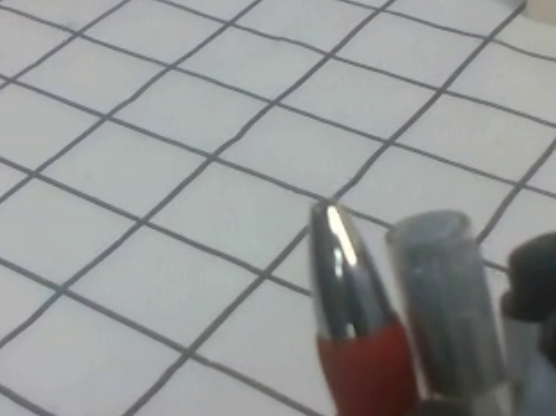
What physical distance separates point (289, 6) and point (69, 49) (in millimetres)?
94

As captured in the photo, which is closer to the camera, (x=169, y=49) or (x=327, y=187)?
(x=327, y=187)

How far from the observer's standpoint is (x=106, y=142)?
0.39 meters

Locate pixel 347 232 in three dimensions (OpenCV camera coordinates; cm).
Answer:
(0.8, 0.3, 13.3)

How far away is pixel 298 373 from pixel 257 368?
1.2 cm

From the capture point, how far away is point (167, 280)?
331 mm

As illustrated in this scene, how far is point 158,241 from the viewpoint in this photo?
34.5cm

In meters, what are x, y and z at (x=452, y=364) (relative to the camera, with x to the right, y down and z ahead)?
(0.021, 0.019, 0.131)

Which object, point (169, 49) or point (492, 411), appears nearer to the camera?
point (492, 411)

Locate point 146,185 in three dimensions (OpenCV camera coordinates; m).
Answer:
(-0.045, -0.008, 0.369)

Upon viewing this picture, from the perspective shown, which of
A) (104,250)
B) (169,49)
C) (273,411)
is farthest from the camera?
(169,49)

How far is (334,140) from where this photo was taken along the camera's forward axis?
1.267ft

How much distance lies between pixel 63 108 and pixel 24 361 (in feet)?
0.43

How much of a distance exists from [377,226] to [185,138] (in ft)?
0.27

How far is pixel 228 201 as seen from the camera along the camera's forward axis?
361 millimetres

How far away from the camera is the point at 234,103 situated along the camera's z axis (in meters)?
0.41

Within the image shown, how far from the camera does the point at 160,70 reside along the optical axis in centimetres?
42.5

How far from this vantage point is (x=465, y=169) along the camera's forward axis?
1.218 ft

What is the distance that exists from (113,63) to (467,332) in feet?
1.05

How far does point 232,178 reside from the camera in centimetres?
37.0

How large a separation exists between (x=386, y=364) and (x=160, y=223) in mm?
226

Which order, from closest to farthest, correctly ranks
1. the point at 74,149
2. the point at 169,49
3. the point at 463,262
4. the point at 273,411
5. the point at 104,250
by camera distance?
1. the point at 463,262
2. the point at 273,411
3. the point at 104,250
4. the point at 74,149
5. the point at 169,49

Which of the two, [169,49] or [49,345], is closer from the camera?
[49,345]
